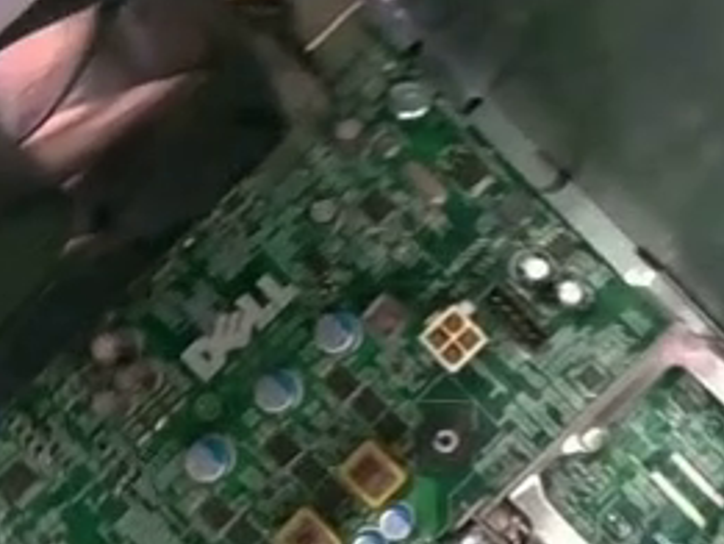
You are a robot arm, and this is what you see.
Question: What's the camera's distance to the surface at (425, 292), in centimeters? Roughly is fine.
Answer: 23

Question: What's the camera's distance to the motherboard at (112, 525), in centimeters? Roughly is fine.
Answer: 23

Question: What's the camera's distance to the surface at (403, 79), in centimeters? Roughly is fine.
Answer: 23

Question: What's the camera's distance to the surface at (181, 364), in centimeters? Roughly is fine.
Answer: 23

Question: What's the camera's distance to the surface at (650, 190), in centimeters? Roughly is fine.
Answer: 19

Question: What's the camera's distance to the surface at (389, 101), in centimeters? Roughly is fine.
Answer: 23

